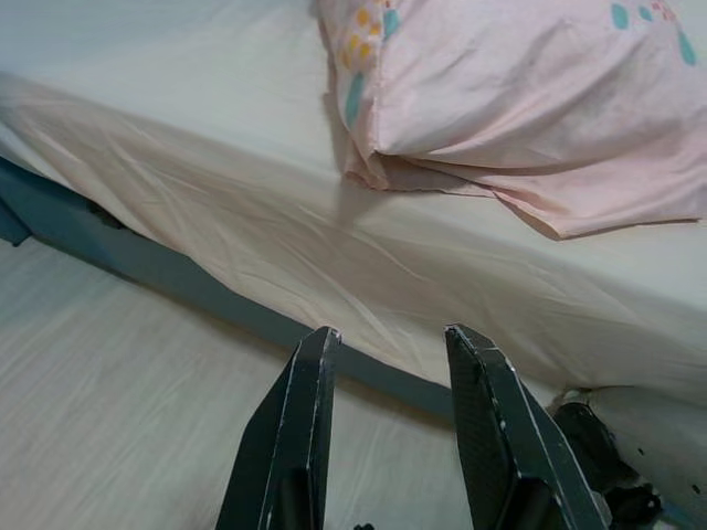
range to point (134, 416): 738 mm
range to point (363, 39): 387 mm
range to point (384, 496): 677 mm
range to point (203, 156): 480 mm
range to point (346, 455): 709 mm
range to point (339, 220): 450 mm
